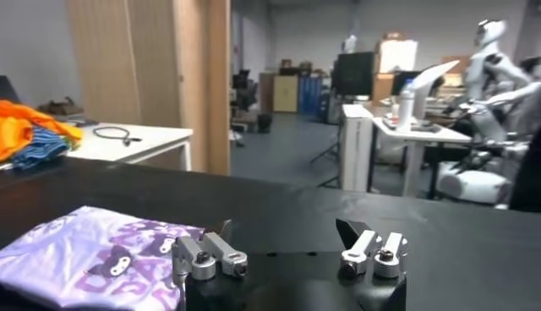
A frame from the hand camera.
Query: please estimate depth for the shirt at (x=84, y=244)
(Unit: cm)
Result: 37
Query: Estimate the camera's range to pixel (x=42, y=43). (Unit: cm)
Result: 332
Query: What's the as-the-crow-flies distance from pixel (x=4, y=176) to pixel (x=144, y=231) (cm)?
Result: 63
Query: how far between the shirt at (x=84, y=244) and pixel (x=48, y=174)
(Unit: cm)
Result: 52
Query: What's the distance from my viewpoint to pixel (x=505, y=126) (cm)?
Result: 241
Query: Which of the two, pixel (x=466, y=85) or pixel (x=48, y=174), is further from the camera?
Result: pixel (x=466, y=85)
